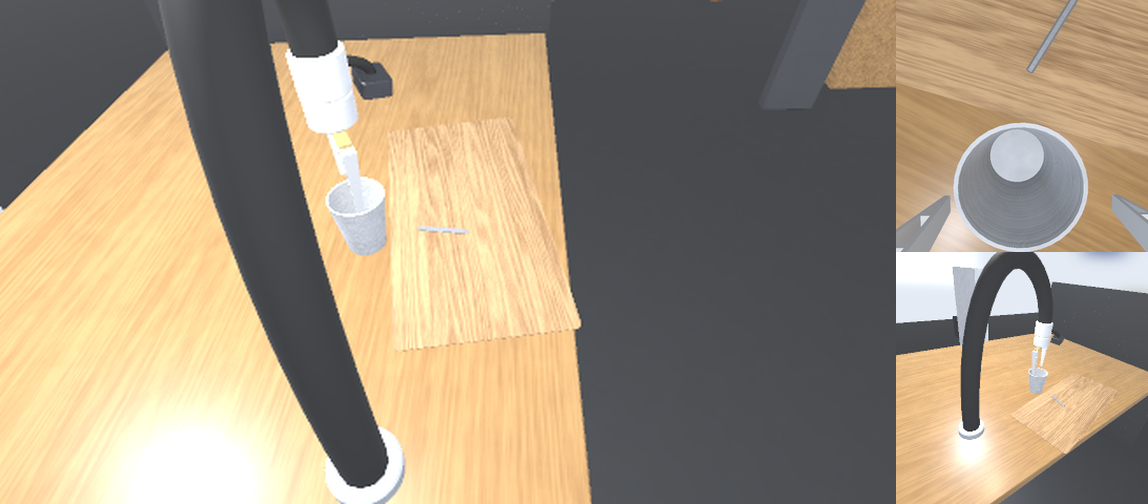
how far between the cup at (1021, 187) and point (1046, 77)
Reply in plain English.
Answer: Point (1046, 77) lies at a distance from the cup at (1021, 187) of about 11.7 centimetres.
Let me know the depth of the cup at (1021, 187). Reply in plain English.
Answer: As far as I can tell, the cup at (1021, 187) is 24.9 centimetres from the camera.
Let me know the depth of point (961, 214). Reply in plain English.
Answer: Looking through the camera, point (961, 214) is about 16.2 centimetres away.
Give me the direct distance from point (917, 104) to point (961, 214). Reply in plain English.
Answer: The 3D distance between point (917, 104) and point (961, 214) comes to 14.1 centimetres.
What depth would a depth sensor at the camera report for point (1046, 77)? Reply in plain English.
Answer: From the lens, point (1046, 77) is about 25.4 centimetres away.
